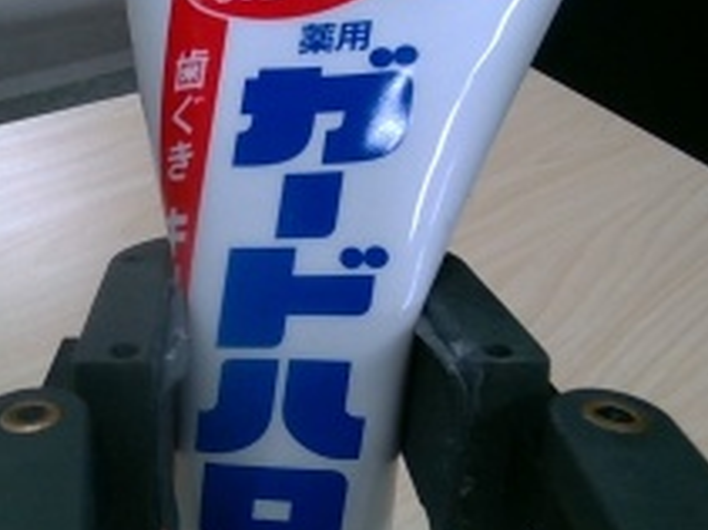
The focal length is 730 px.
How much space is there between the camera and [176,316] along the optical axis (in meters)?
0.08

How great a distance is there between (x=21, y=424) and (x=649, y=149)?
1.635ft

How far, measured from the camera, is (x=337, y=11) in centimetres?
7.8

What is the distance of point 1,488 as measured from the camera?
0.06 m

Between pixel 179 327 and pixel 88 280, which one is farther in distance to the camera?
pixel 88 280

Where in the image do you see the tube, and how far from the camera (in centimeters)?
[323, 132], 8.0 centimeters

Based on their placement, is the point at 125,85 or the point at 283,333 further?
the point at 125,85

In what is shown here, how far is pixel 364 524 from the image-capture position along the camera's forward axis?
0.09 m

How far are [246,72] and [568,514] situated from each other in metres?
0.05

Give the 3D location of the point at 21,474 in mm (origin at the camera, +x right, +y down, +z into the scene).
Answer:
(-29, 18, 59)

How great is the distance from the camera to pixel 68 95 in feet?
5.00

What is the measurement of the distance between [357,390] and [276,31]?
0.04 m

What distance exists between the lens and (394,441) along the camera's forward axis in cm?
9.1

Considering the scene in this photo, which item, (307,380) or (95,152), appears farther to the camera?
(95,152)

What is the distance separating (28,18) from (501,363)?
1.58 meters

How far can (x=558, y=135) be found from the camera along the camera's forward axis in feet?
1.62

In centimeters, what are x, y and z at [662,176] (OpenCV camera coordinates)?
(18.4, -5.5, 48.6)

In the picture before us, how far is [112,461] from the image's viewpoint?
7.4 cm
